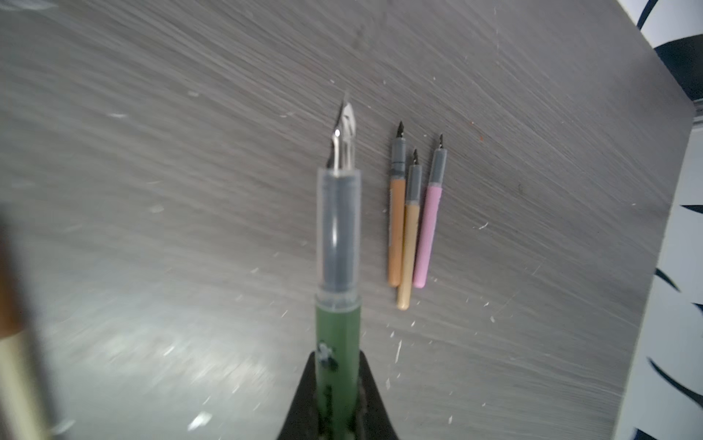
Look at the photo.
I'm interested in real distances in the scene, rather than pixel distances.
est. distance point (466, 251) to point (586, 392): 0.265 meters.
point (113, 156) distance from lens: 0.141 meters.
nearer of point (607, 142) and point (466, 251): Point (466, 251).
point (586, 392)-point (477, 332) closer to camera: Point (477, 332).
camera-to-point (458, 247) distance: 0.228 meters.
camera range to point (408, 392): 0.216 meters.
